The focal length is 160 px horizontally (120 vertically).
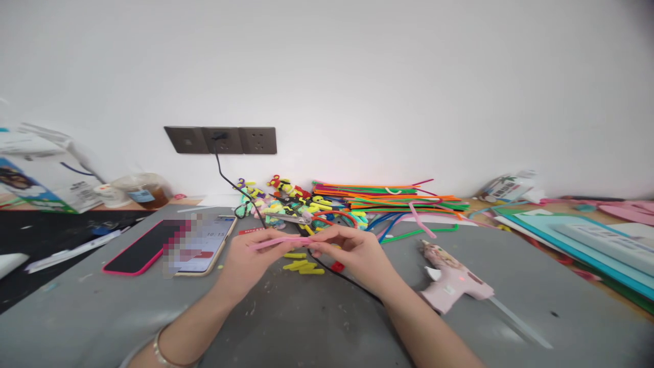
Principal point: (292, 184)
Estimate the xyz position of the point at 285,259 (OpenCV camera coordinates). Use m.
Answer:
(-0.013, 0.183, 0.294)

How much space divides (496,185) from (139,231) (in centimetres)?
95.5

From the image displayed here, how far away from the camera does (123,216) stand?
43.7 centimetres

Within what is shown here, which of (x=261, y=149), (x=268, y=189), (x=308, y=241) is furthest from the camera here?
(x=268, y=189)

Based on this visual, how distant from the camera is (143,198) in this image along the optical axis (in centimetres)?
43.5

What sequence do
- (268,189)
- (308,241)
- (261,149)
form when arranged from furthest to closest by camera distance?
(268,189) > (261,149) > (308,241)

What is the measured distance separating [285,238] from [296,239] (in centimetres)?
1.5

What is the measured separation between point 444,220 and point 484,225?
9.9cm

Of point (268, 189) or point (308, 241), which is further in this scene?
point (268, 189)

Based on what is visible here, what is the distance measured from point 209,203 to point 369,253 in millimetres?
455

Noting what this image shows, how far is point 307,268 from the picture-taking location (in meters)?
0.269

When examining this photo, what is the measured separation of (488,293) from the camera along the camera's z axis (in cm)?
23.2

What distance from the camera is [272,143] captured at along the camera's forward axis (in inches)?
15.20

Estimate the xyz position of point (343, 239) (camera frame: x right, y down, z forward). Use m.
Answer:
(0.076, 0.110, 0.241)

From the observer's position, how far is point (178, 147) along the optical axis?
0.391 metres

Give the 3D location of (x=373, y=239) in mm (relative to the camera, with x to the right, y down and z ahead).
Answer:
(105, 95, 208)

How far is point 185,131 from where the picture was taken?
36.7 centimetres

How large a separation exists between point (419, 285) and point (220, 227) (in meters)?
0.390

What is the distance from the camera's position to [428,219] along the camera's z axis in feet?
1.271

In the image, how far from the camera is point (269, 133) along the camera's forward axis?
36.9cm

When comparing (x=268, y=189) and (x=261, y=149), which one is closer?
(x=261, y=149)

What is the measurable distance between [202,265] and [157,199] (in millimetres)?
335
